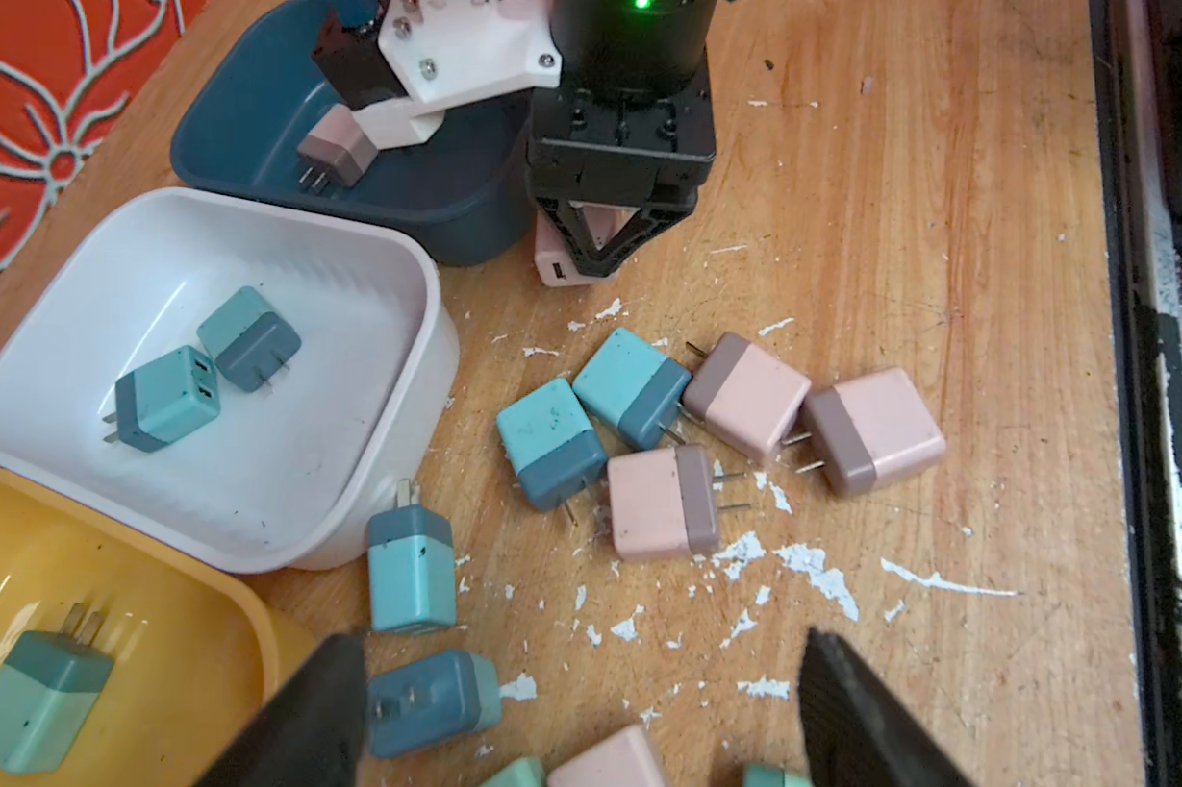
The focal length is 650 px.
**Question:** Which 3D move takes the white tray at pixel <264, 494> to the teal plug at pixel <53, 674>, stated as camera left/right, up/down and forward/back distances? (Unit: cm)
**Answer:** left by 7.3, down by 6.3, back by 5.2

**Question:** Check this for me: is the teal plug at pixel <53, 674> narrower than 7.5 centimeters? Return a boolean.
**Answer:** true

